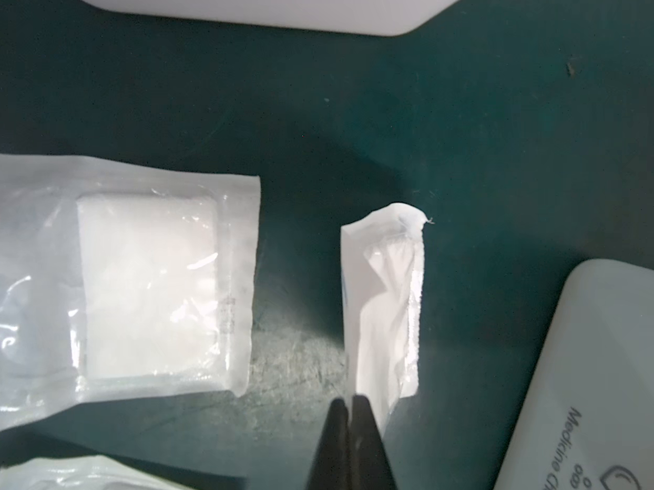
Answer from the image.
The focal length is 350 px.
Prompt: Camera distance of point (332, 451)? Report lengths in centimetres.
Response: Estimated at 7.7cm.

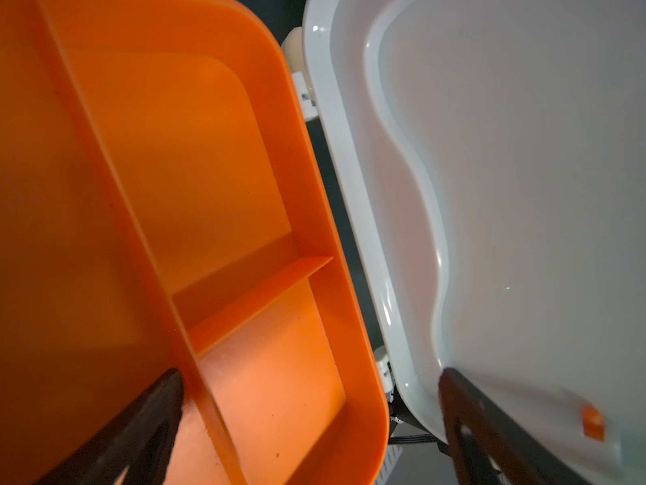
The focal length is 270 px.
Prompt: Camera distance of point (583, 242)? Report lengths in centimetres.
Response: Estimated at 10.7cm.

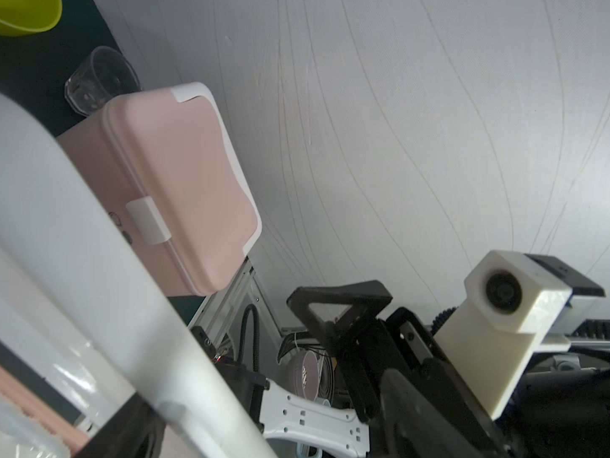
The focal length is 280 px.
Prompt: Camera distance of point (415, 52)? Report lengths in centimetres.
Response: Estimated at 38.3cm.

